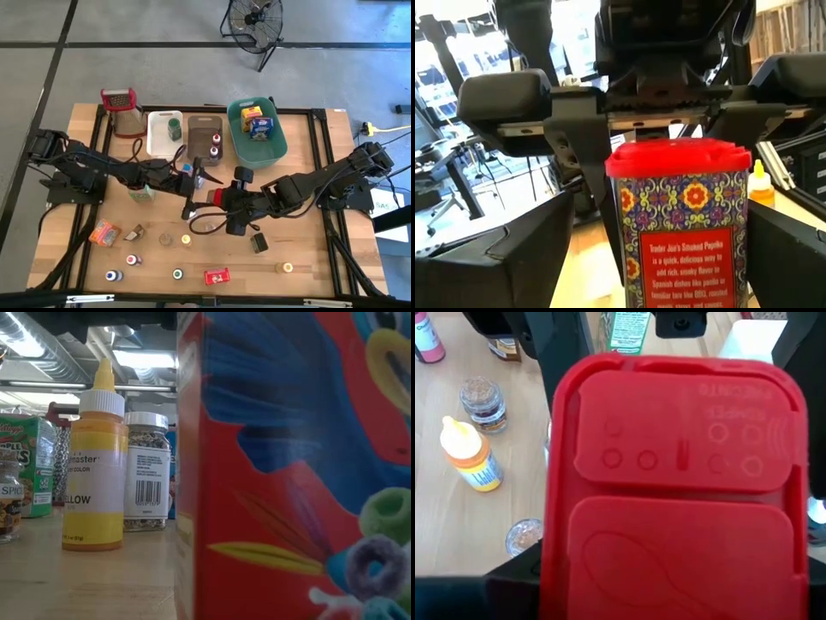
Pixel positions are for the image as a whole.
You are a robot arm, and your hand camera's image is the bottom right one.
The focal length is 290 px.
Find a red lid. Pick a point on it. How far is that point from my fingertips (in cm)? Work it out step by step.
Where the fingertips would meet: pixel (652, 520), depth ≈ 10.9 cm
Red lid: pixel (679, 480), depth ≈ 5.0 cm
Forward = object depth - fingertip depth = 5.0 - 10.9 = -5.9 cm
Right of the fingertips ≈ -0.1 cm
Down from the fingertips ≈ -1.7 cm
Straight-line distance = √(forward² + right² + down²) = √((-5.9)² + (-0.1)² + (-1.7)²) = 6.1 cm
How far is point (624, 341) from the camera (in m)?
0.337
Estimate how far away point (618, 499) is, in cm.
5.0
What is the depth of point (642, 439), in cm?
5.1
